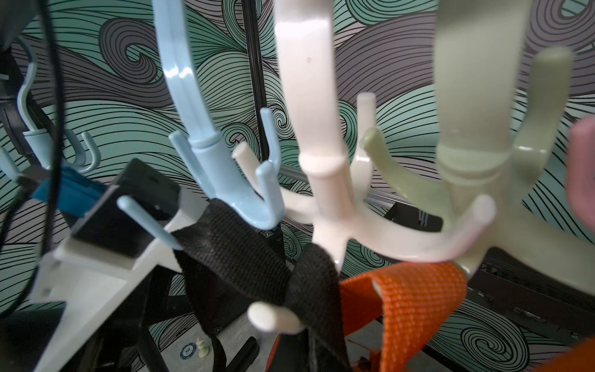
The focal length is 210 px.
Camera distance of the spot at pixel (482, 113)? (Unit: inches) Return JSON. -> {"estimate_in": 2.4}
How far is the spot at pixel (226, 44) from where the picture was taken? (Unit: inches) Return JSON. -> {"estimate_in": 24.8}
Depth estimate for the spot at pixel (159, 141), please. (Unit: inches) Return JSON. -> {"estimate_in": 21.7}
